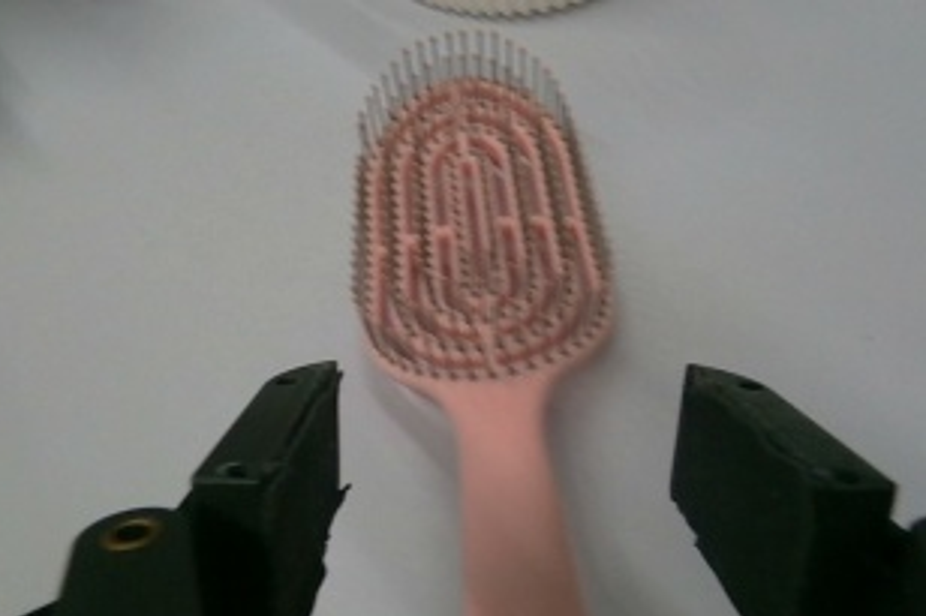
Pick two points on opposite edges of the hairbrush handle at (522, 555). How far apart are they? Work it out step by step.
Real size ~ 2.2 cm
Opposite edges: (464, 567), (571, 547)
Size in the image = sqrt((571 - 464)**2 + (567 - 547)**2) = 109 px
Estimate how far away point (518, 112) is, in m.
0.216
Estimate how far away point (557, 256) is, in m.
0.186
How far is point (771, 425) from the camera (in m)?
0.080
